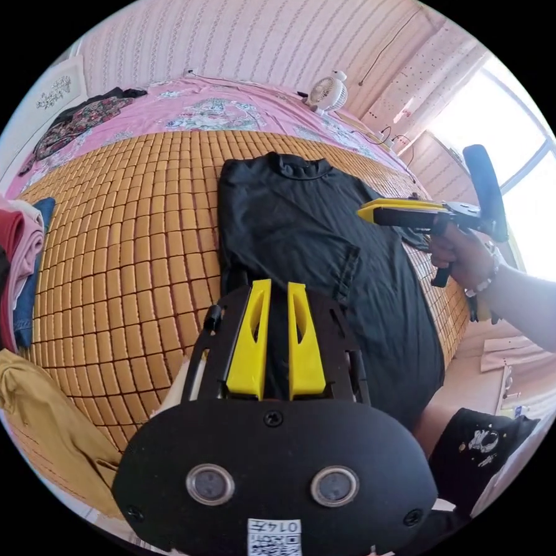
I want to know how far the point at 374,333 is from the point at 229,354.
A. 16 centimetres B. 28 centimetres
B. 28 centimetres
For this image, is the point at 225,265 less than 30 centimetres away from the camera?
A. No B. Yes
B. Yes
distance camera the point at 229,354
A. 13 centimetres B. 7 centimetres
B. 7 centimetres
please estimate depth for the point at 394,357
A. 86 centimetres B. 26 centimetres C. 47 centimetres
B. 26 centimetres
Assess if the point at 245,249 is at a larger distance from the camera than the point at 187,290.
A. Yes B. No
A. Yes
